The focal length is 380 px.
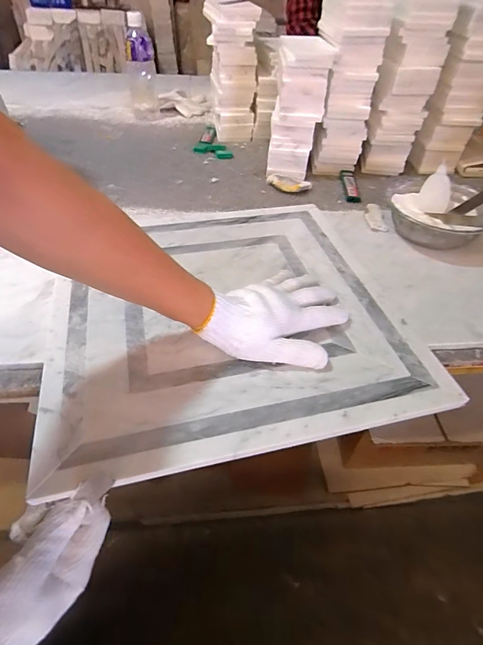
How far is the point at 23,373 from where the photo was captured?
40.0 cm

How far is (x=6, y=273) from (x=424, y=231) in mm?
580

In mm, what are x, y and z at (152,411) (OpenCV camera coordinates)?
(-82, 82, 349)

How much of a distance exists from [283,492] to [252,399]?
67.3cm

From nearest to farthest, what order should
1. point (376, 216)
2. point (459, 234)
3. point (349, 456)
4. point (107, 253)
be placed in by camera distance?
point (107, 253)
point (459, 234)
point (376, 216)
point (349, 456)

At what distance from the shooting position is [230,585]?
0.975 m

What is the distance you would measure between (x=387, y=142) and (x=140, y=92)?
2.157ft

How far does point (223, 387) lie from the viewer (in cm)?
37.3

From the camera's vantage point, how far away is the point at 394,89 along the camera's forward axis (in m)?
0.677

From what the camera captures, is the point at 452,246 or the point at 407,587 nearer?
the point at 452,246

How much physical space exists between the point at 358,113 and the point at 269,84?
0.752ft

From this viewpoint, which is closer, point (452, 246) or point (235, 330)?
point (235, 330)

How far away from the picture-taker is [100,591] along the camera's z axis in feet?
3.107

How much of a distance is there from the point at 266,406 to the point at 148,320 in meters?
0.169

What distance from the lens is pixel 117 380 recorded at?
0.371m

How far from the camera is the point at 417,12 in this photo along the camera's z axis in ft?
1.982

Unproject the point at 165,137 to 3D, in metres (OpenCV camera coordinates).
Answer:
(-0.178, -0.434, 0.896)

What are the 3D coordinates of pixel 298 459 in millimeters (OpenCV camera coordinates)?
(143, 346, 966)

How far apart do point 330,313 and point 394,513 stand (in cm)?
92.1

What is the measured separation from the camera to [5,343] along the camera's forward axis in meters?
0.410

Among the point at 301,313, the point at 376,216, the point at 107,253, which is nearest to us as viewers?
the point at 107,253

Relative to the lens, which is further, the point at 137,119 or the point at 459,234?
the point at 137,119

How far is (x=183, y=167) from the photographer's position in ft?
2.564
